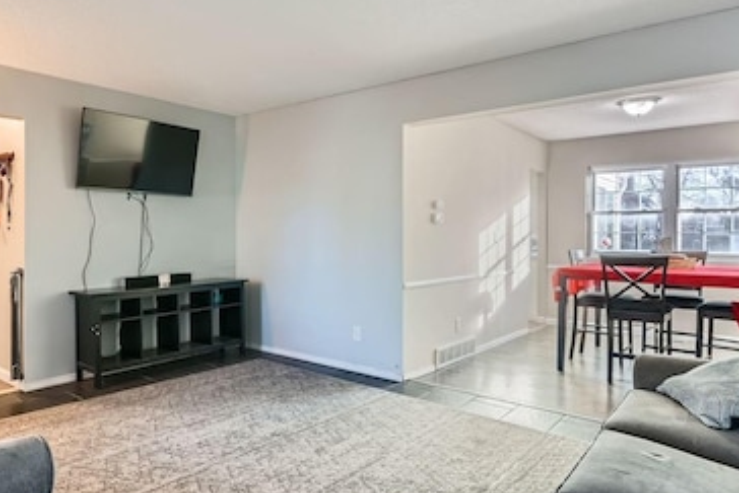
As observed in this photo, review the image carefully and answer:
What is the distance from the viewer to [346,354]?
15.8 feet

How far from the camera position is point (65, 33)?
3087 millimetres

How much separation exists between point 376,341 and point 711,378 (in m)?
2.66

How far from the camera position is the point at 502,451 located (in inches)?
121

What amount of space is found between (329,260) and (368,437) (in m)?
2.00

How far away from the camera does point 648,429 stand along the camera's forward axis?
2.17 m

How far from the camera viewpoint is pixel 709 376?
238 cm

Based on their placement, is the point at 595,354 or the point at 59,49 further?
the point at 595,354

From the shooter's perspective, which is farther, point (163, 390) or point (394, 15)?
point (163, 390)

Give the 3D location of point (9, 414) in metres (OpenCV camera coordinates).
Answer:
(-2.41, 1.12, 3.37)

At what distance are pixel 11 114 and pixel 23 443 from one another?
3253 millimetres

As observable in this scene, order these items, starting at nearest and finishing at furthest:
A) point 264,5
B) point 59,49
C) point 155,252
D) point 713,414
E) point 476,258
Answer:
point 713,414 → point 264,5 → point 59,49 → point 155,252 → point 476,258

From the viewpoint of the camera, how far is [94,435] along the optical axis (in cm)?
306

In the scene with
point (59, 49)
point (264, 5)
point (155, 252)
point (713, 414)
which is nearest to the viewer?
point (713, 414)

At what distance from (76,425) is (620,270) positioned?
14.1ft

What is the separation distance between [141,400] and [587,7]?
3761 millimetres

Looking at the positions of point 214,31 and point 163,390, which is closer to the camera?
point 214,31

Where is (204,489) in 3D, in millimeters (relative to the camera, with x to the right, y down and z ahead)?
(-789, 1146, 2475)

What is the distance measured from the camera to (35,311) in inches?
155

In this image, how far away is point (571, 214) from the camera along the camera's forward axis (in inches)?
299

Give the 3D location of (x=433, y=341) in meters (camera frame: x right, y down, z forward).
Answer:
(0.55, 0.86, 4.93)

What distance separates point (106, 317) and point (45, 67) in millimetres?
1967

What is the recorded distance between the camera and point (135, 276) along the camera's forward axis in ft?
15.1
